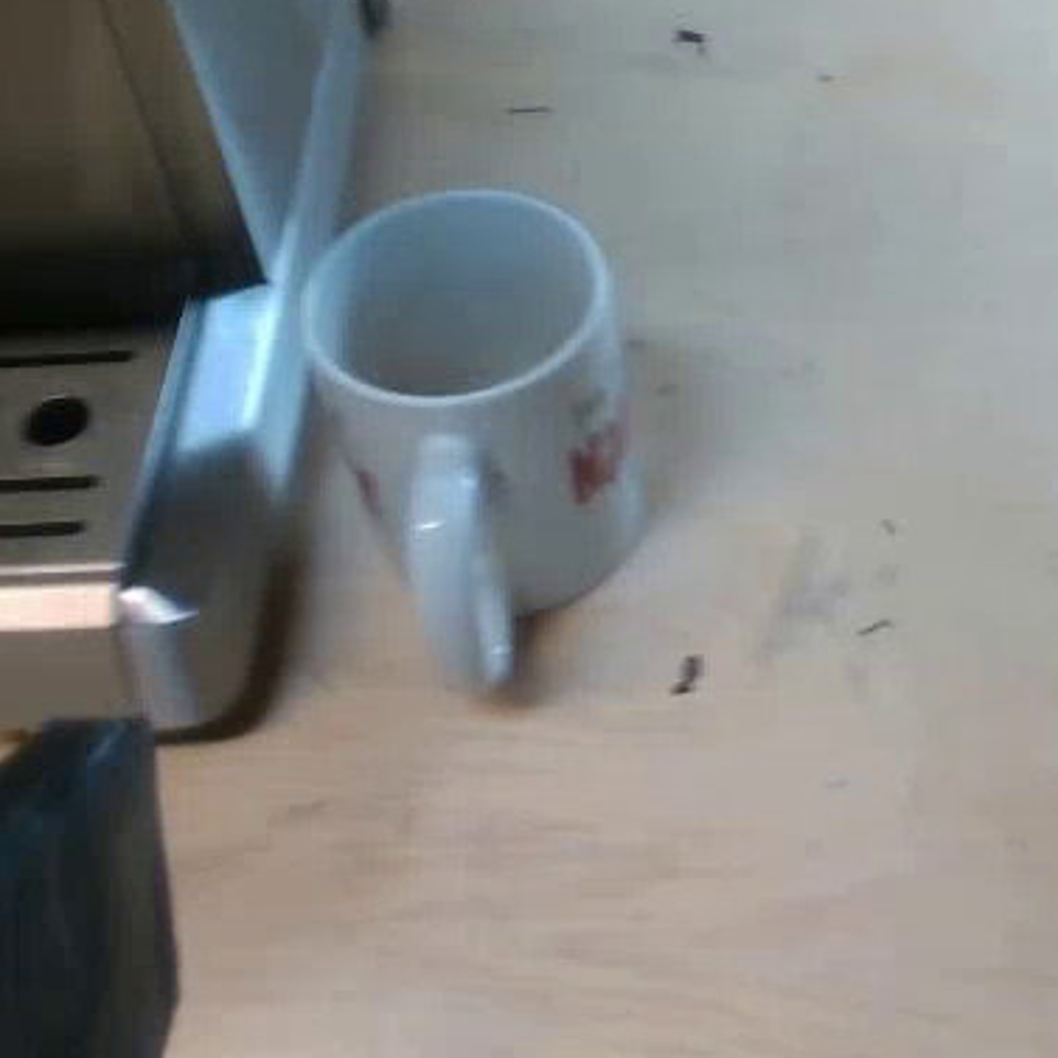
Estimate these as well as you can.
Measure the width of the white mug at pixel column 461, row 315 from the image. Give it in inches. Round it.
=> 3 inches
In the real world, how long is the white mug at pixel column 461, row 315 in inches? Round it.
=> 5 inches
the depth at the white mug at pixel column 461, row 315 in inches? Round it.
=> 20 inches
